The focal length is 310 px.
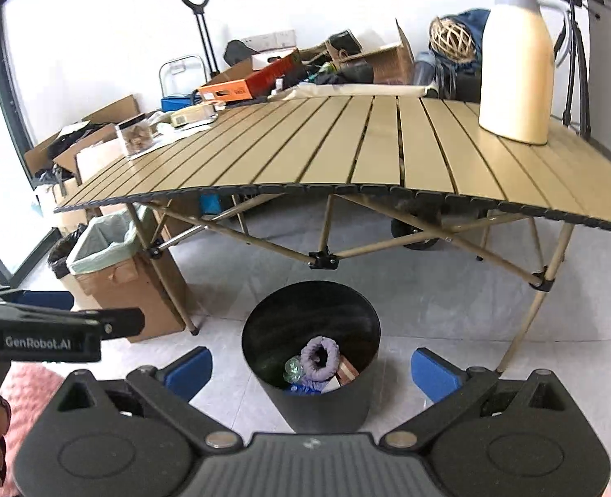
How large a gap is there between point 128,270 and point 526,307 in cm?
108.4

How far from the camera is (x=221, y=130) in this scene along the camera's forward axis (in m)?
0.625

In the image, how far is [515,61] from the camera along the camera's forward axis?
1.111ft

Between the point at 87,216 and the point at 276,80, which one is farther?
the point at 87,216

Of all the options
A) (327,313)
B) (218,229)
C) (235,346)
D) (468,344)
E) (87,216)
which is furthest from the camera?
(87,216)

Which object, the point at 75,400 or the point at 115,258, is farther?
the point at 115,258

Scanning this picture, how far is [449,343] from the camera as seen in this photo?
67.7 centimetres

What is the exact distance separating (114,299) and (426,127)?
32.91 inches

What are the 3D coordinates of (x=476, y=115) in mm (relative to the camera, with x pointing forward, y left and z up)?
(543, -367, 298)

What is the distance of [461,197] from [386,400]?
0.494m

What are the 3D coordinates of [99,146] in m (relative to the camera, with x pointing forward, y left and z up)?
(0.939, 0.796, 0.415)

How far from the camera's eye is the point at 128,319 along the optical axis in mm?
161

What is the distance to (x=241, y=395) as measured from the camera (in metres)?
0.654

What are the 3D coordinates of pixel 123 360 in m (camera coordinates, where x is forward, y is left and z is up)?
(0.768, 0.561, -0.328)

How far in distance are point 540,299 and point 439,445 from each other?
53.6 cm

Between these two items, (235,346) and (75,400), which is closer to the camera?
(75,400)

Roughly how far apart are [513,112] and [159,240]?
772 mm

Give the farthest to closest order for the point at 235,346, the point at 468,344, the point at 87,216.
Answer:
the point at 87,216
the point at 235,346
the point at 468,344

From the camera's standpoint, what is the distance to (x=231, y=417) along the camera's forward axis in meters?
0.609

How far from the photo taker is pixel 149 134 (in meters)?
0.662

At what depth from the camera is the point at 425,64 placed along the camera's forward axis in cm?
76.4

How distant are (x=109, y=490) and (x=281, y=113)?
726 mm

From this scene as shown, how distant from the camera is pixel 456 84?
0.667 meters
